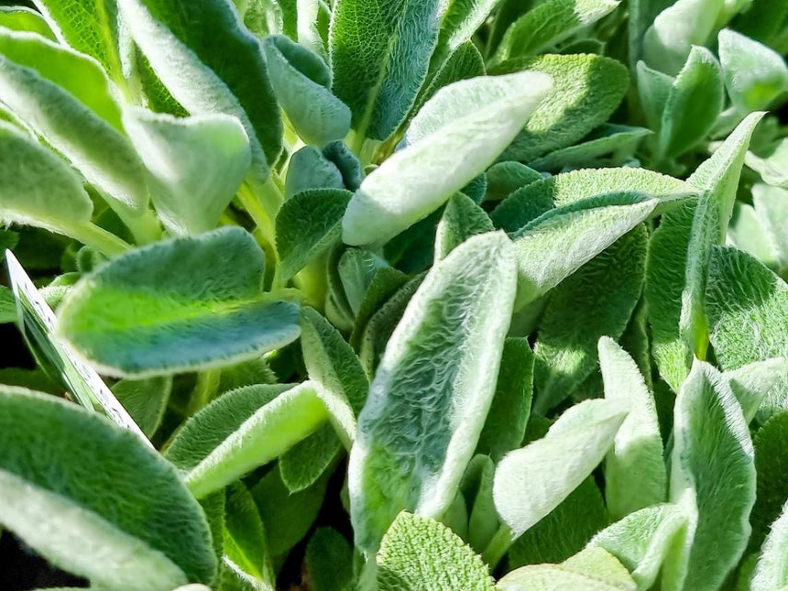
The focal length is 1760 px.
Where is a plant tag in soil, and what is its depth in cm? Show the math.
Position in the image: (61, 353)
Opposite edges: (5, 251), (148, 445)
Span in the image = √((148 − 5)² + (445 − 251)²) = 241 px
True span ≈ 5.6 cm
Distance = focal length × true span ÷ span in the image = 1760 × 5.6 ÷ 241 = 40.9 cm
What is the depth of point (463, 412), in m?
0.373
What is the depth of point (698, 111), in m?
0.493
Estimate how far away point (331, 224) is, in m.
0.404
